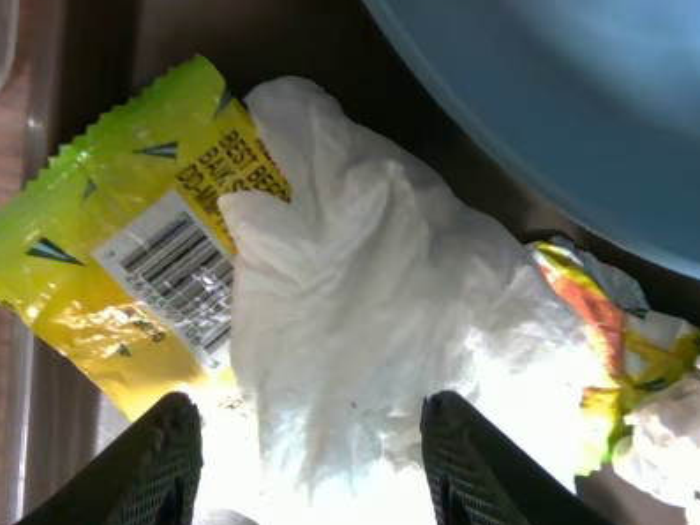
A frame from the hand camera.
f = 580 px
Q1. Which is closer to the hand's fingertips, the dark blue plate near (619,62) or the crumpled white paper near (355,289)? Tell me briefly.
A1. The crumpled white paper sits closer.

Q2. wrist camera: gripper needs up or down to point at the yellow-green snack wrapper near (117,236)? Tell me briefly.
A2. Up.

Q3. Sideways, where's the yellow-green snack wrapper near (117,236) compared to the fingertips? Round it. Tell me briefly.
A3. Approximately 3 cm left.

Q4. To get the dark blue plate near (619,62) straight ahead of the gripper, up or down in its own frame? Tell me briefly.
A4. You'd move up.

